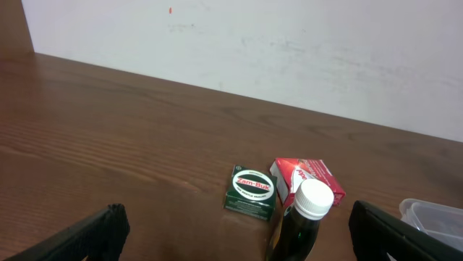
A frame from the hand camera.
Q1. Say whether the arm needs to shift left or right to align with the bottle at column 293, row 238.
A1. Right

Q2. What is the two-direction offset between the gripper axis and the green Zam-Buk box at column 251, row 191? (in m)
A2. Right by 0.024 metres, then down by 0.127 metres

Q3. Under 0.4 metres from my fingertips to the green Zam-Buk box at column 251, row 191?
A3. Yes

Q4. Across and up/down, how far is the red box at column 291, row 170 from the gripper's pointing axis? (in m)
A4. Right by 0.084 metres, then down by 0.125 metres

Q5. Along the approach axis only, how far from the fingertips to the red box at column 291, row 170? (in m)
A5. 0.206 metres

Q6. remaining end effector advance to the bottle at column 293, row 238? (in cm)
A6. 7.2 centimetres

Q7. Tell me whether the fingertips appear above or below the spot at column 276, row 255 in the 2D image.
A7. Above

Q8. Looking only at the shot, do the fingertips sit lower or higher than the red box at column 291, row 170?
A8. Lower

